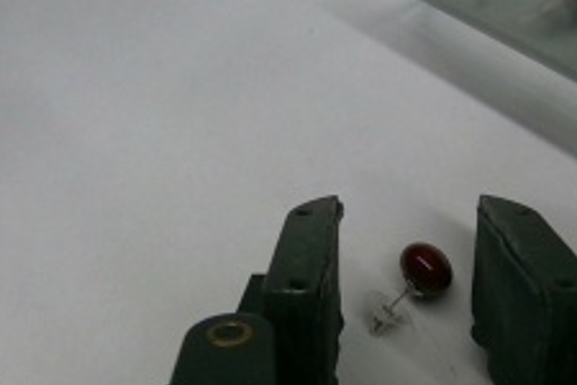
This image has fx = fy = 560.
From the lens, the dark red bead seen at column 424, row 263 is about 11 cm away.
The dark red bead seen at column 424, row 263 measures 1 cm across.
